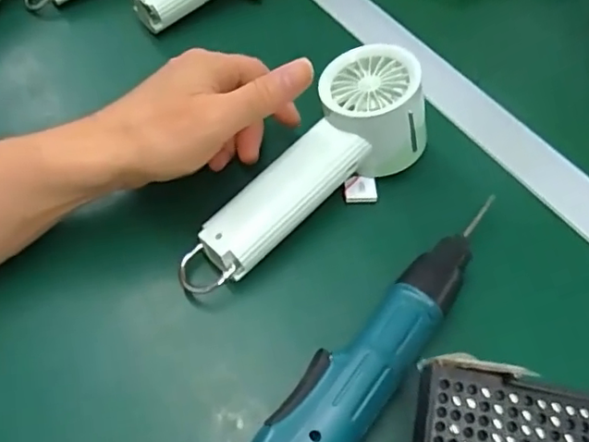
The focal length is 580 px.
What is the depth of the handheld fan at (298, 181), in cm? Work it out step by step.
Edges: (179, 267), (425, 101)
Real size: about 18.9 cm
Size in pixels = sqrt((425 - 179)^2 + (267 - 101)^2) = 297 px
Distance = focal length * real size / size in pixels = 580 * 18.9 / 297 = 36.9 cm
